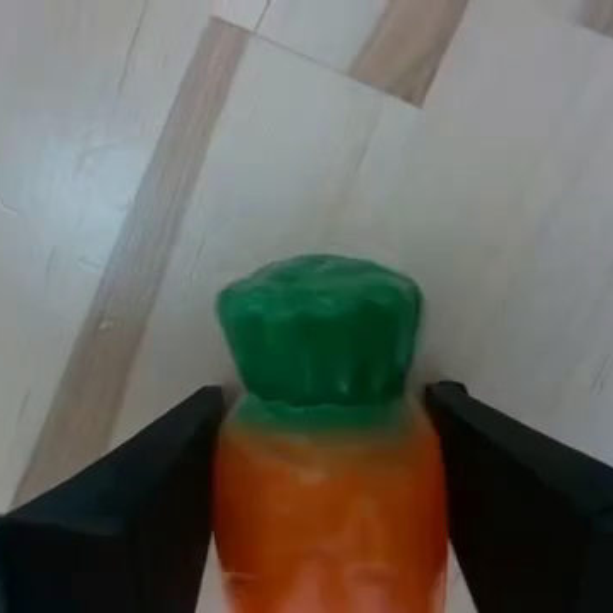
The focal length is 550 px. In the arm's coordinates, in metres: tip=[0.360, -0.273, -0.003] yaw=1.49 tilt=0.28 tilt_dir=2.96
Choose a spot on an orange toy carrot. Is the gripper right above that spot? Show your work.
Orange toy carrot: at (327, 503)
Spot straight below the gripper: (318, 408)
Offset right in the image ≈ -0.002 m
Offset up in the image ≈ -0.006 m
Image right, in the arm's axes = (cos(yaw), sin(yaw)) = (cos(1.49), sin(1.49)) = (0.081, 0.997)
Image up, in the arm's axes = (-sin(yaw), cos(yaw)) = (-0.997, 0.081)
Move = offset right * image right + offset up * image up = -0.002 * (0.081, 0.997) + (-0.006) * (-0.997, 0.081) = (0.006, -0.002) m
New position = tip + move = (0.360, -0.273) + (0.006, -0.002) = (0.366, -0.275) m
Distance to move = sqrt(0.006^2 + (-0.002)^2) = 0.006 m
Lined up (within 0.02 m)? 0.006 < 0.02, so yes
